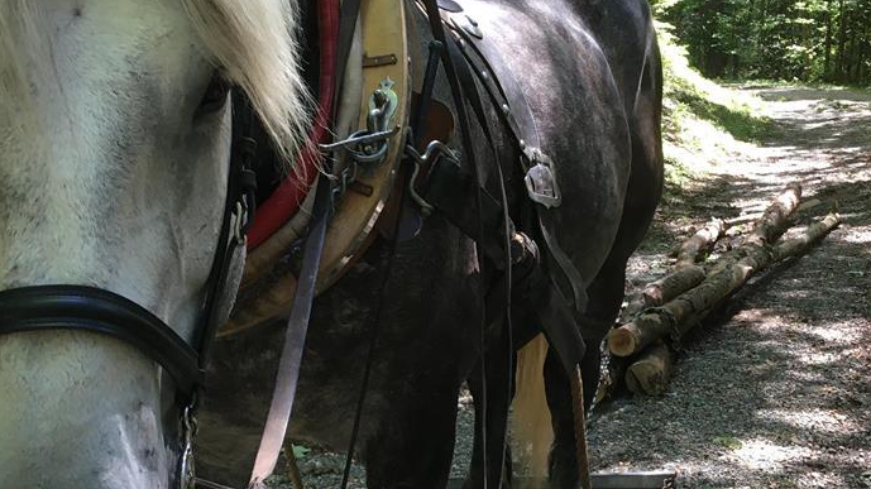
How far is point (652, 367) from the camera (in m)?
5.29
